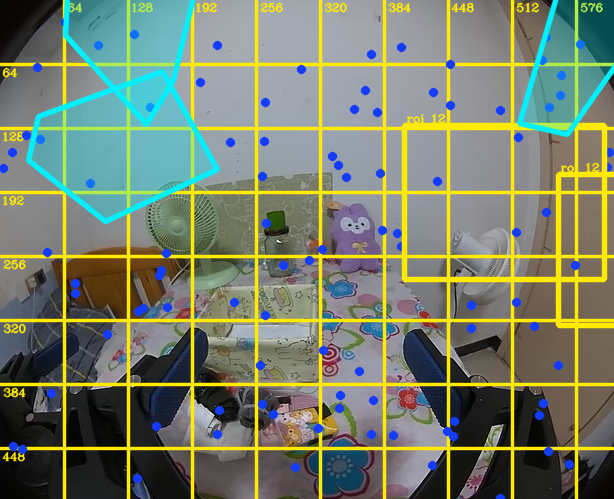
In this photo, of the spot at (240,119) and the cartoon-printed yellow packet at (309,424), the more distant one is the spot at (240,119).
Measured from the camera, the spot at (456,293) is 0.726 meters away.
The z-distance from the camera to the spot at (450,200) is 0.754 meters.
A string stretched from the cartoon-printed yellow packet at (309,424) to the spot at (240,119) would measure 0.794 meters.
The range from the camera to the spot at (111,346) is 0.508 meters.
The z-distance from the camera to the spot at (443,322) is 0.972 meters.
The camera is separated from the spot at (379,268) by 0.693 meters.
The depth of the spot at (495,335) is 1.069 meters.
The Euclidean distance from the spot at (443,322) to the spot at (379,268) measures 0.585 meters.
